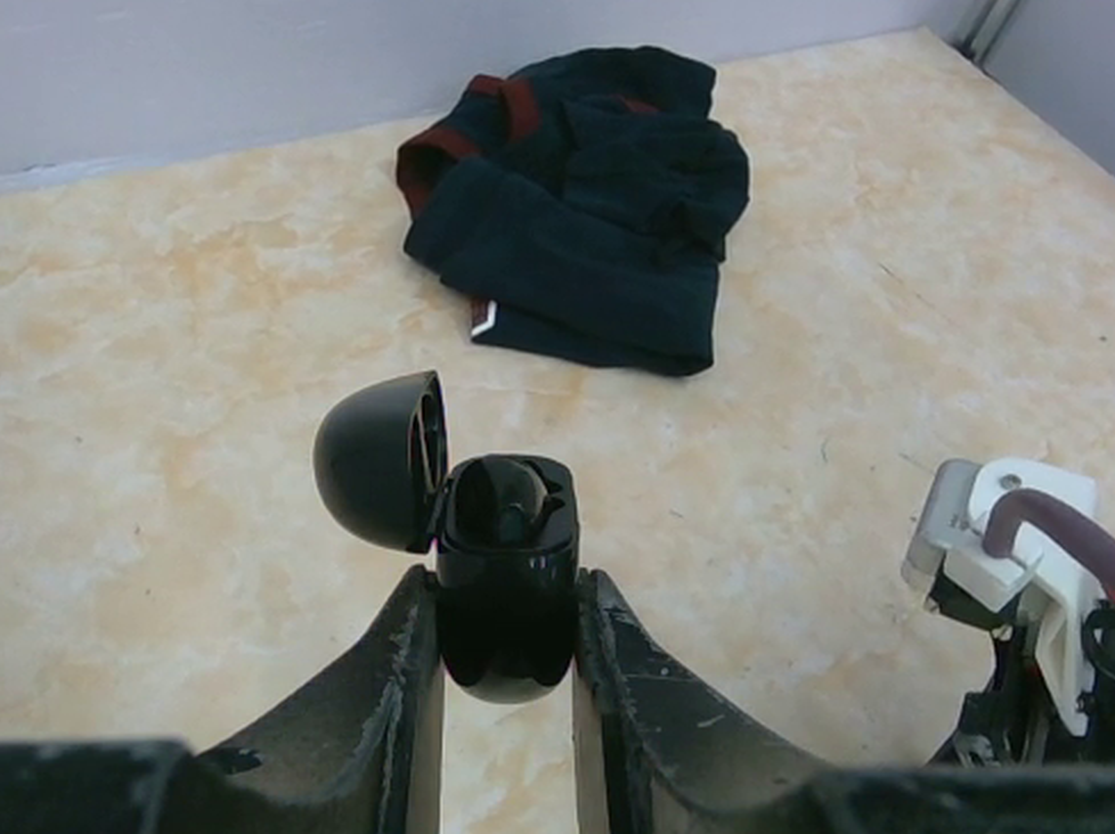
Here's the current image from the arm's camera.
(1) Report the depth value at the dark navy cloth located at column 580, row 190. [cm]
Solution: 51.4
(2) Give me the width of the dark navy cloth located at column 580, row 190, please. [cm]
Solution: 21.0
